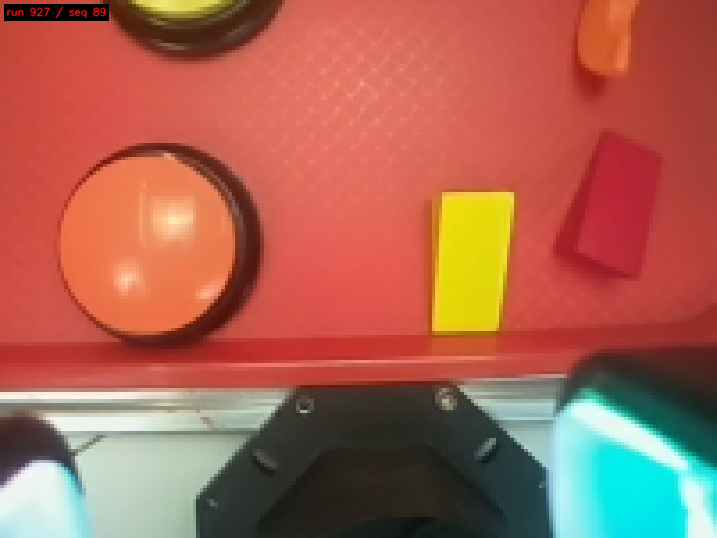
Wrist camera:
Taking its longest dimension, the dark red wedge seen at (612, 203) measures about 6 cm.
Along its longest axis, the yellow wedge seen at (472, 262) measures 6 cm.
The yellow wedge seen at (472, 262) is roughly 3 cm across.
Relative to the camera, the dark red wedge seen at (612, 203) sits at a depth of 28 cm.
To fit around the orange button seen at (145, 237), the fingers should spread 7 cm.
